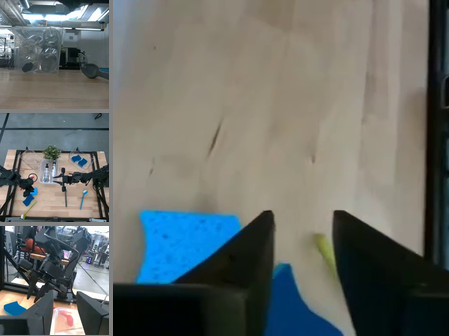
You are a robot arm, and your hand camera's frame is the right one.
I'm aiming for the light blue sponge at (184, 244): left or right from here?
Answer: left
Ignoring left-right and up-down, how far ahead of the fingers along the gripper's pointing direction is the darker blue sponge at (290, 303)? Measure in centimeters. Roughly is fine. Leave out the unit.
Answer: 8
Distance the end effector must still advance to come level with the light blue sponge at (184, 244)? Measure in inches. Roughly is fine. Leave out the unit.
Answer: 3
